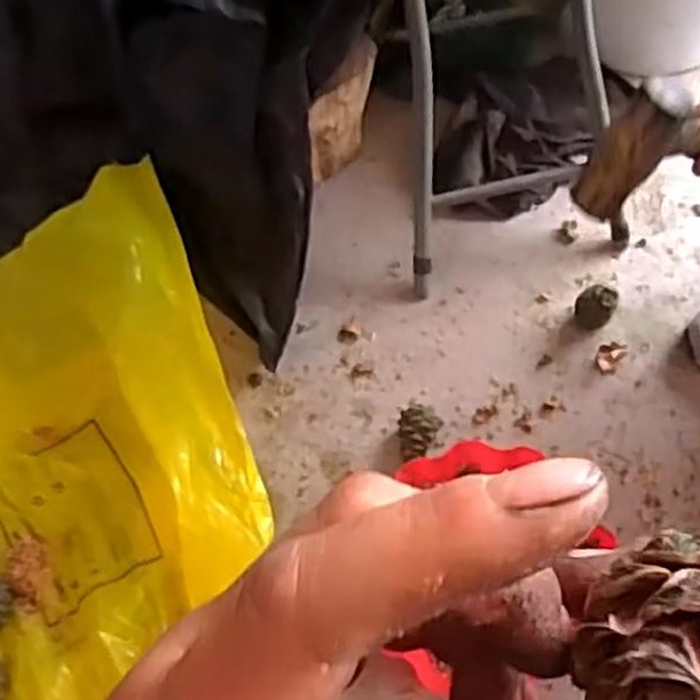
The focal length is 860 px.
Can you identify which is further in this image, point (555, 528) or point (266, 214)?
point (266, 214)

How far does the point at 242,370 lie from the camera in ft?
3.082

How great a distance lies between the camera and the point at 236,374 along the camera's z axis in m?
0.937

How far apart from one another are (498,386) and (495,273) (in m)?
0.145

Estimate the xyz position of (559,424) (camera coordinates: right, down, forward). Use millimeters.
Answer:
(220, 79, 872)

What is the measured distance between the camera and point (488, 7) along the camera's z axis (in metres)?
1.056

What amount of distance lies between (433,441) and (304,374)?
162 mm

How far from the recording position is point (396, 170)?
1.047 metres

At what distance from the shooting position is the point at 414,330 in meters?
0.944

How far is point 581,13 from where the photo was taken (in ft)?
2.734

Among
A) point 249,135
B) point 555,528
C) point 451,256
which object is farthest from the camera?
point 451,256

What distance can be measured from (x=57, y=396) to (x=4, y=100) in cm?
36.8

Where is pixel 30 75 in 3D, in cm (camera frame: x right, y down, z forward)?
(-35.7, -30.6, 104.1)

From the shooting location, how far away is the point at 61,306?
93.6cm

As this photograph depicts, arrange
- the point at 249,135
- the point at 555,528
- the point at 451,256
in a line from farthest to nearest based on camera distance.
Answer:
the point at 451,256 → the point at 249,135 → the point at 555,528

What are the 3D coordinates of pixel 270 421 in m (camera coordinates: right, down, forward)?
(-0.081, 0.078, 0.915)

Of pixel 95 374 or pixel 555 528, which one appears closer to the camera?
pixel 555 528

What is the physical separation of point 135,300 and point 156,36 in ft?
0.902

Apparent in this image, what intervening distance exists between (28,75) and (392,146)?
1.381ft

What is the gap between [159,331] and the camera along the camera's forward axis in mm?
865

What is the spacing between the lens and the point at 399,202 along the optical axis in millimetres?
1027

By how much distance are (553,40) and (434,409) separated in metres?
0.535
